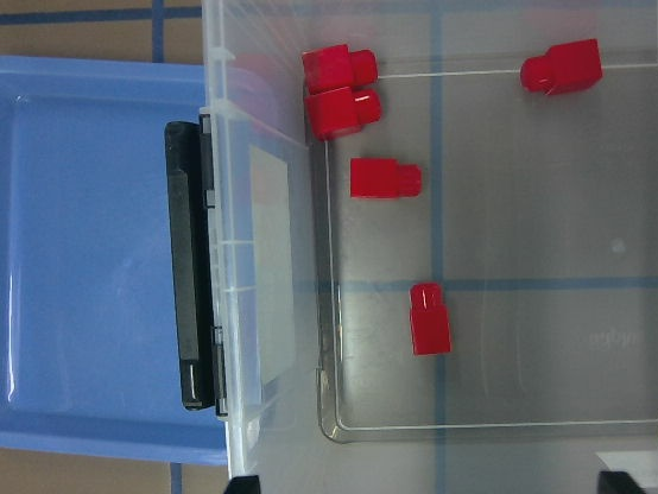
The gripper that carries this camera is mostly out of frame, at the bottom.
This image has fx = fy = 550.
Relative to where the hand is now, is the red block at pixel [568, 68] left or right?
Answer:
I'm going with right.
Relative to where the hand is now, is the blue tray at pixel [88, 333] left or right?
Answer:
I'm going with left.
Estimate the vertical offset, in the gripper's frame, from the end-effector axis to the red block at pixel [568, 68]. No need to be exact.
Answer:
I'd say 20 cm up.
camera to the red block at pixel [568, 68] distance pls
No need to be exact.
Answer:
The depth is 43 cm.
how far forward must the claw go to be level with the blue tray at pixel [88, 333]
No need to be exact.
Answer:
33 cm more.
